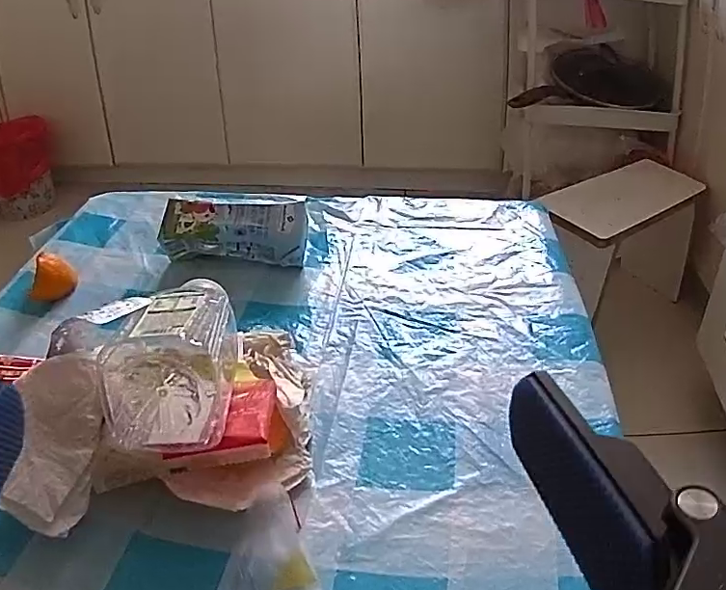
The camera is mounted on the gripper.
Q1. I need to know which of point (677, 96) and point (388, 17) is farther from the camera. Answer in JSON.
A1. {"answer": "point (388, 17)"}

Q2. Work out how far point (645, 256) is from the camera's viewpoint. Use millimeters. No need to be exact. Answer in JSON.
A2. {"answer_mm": 1187}

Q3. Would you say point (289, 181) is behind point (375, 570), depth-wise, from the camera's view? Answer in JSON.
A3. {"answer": true}

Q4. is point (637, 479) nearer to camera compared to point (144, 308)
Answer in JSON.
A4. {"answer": true}

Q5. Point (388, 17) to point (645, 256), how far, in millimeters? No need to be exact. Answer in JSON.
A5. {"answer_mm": 809}

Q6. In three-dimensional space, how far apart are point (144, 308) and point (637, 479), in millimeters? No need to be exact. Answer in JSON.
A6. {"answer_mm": 269}

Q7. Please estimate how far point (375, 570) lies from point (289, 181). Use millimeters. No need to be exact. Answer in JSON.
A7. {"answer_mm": 1381}

